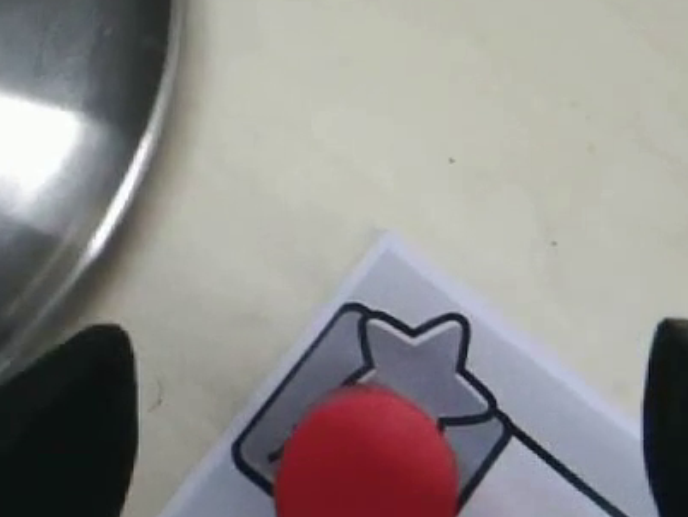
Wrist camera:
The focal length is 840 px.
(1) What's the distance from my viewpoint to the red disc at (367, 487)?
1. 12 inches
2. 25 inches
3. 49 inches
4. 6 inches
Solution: 4
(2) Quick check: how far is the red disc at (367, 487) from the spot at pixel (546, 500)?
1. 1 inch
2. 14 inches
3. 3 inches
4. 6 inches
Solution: 3
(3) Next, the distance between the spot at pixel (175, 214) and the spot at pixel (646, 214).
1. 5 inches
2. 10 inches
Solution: 1
